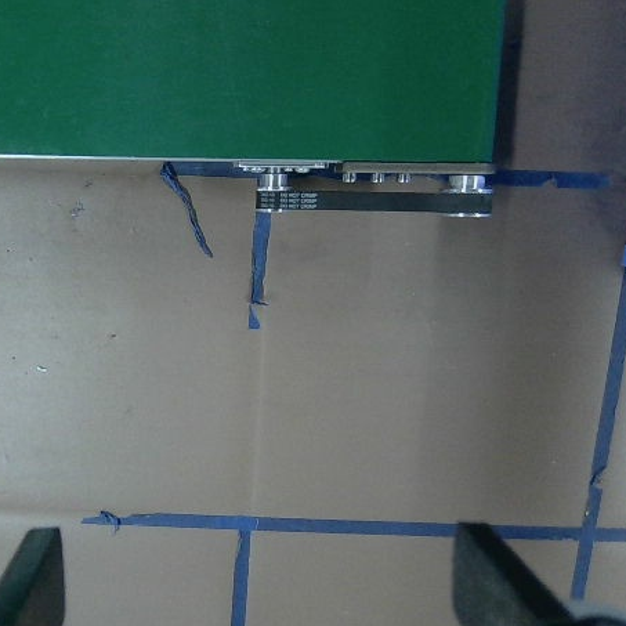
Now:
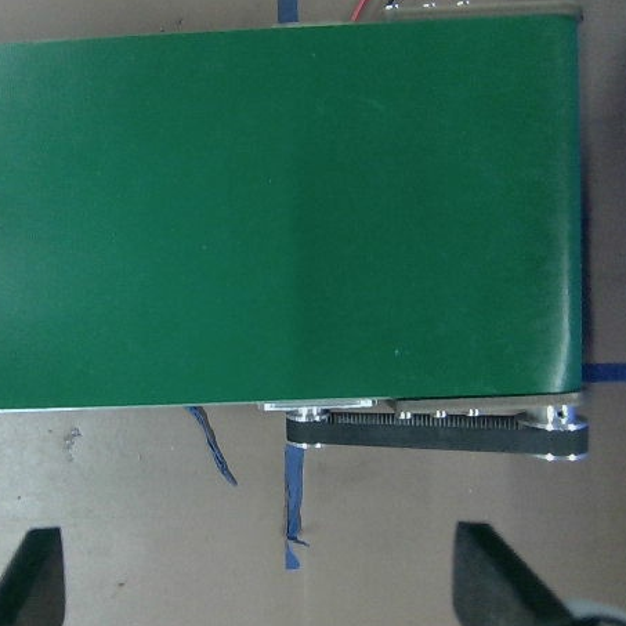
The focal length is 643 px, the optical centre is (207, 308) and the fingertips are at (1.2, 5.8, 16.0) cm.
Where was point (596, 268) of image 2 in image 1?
[522, 88]
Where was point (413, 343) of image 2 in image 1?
[356, 101]
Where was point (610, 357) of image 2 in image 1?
[526, 165]
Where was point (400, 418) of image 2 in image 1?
[346, 181]
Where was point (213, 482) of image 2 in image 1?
[192, 253]
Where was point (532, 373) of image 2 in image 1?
[453, 141]
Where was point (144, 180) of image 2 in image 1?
out of view
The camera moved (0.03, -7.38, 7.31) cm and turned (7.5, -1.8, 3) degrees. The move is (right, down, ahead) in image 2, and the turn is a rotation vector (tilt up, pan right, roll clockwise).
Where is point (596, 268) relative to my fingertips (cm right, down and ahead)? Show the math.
Same point in image 1: (522, 88)
Lens distortion: small
Without the rotation = (522, 88) rotated by (-7.5, 1.8, -3) degrees = (526, 160)
Disparity in y = 160 − 268 = -108 px
Pixels from centre = 160 − 308 = -148 px
Depth = (focal length × move down − pixels from centre × move ahead) / disparity = (643 × (-7.38) − (-148) × 7.31) / (-108) = (-4745.34 − (-1081.88)) / (-108) = -3663.46 / (-108) = 33.9 cm
Right of the camera = (x − centre x) × depth / focal length = (596 − 207) × 33.9 / 643 = 20.5 cm
Down from the camera = (y − centre y) × depth / focal length = (268 − 308) × 33.9 / 643 = -2.1 cm
From the fingertips = (right, down, depth) − fingertips = (20.5, -2.1, 33.9) − (1.2, 5.8, 16.0) = (19.3, -7.9, 17.9) cm
Between the fingers? no
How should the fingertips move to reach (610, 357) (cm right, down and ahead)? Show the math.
Same point in image 1: (526, 165)
Lens distortion: small
Without the rotation = (526, 165) rotated by (-7.5, 1.8, -3) degrees = (538, 233)
Disparity in y = 233 − 357 = -124 px
Pixels from centre = 233 − 308 = -75 px
Depth = (focal length × move down − pixels from centre × move ahead) / disparity = (643 × (-7.38) − (-75) × 7.31) / (-124) = (-4745.34 − (-548.25)) / (-124) = -4197.09 / (-124) = 33.8 cm
Right of the camera = (x − centre x) × depth / focal length = (610 − 207) × 33.8 / 643 = 21.2 cm
Down from the camera = (y − centre y) × depth / focal length = (357 − 308) × 33.8 / 643 = 2.6 cm
From the fingertips = (right, down, depth) − fingertips = (21.2, 2.6, 33.8) − (1.2, 5.8, 16.0) = (20.0, -3.2, 17.8) cm
Between the fingers? no
